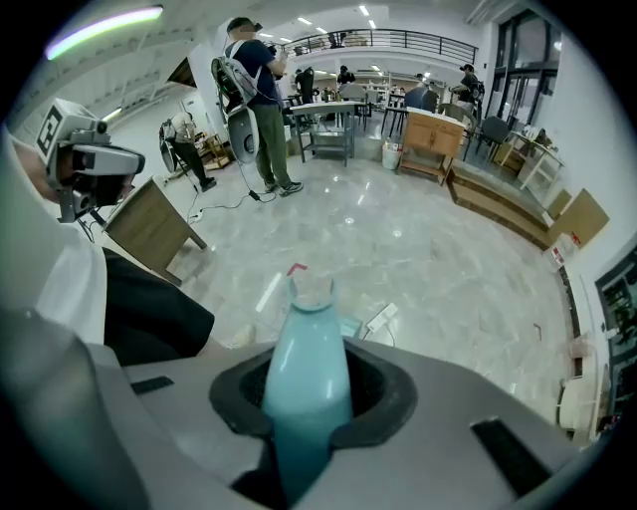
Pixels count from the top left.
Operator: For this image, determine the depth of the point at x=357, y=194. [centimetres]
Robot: Around 136 cm
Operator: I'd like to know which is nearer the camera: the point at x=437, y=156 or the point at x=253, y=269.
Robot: The point at x=253, y=269
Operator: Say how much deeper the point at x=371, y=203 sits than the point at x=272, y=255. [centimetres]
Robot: Around 20 cm
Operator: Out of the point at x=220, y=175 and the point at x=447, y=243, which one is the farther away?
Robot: The point at x=220, y=175
